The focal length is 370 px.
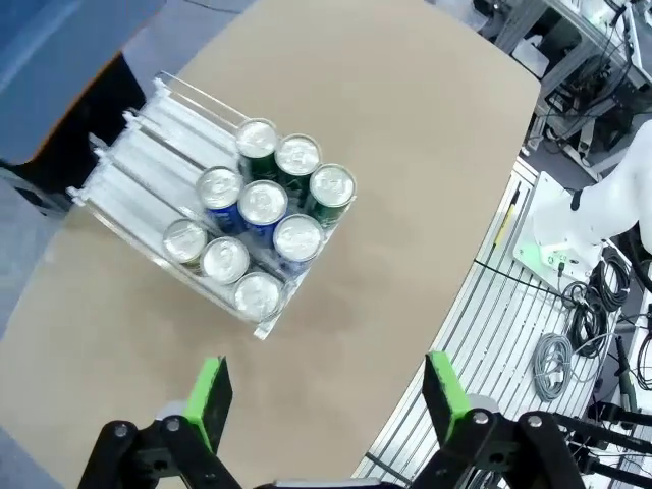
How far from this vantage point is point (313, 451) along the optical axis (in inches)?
18.92

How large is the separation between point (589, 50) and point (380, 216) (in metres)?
1.44

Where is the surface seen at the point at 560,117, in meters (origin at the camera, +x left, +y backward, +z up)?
(-1.253, -1.607, 0.696)

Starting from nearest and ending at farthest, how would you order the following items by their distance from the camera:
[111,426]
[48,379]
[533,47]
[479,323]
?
1. [111,426]
2. [48,379]
3. [479,323]
4. [533,47]

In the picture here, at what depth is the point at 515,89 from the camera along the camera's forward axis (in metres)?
0.66

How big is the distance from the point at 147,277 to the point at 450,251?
47.1 centimetres

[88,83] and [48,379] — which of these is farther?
[48,379]

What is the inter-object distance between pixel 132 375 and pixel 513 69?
934 mm

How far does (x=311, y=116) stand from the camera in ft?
1.89

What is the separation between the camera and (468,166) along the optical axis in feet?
1.98

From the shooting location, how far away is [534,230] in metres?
0.73

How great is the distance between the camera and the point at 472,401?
105 millimetres

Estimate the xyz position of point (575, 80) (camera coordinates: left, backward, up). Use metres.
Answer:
(-1.358, -1.539, 0.912)

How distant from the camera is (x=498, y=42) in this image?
1603mm

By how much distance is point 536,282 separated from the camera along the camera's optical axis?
72.8cm

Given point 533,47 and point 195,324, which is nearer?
point 195,324

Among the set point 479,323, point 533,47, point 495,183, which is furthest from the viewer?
point 533,47

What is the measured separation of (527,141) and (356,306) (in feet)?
5.36

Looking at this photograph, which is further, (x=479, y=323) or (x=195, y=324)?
(x=479, y=323)

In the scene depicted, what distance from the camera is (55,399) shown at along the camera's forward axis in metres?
0.43

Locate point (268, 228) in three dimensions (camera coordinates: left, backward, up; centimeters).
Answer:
(6.6, -40.1, 2.0)

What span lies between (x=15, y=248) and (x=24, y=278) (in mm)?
160

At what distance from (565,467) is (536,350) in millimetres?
760
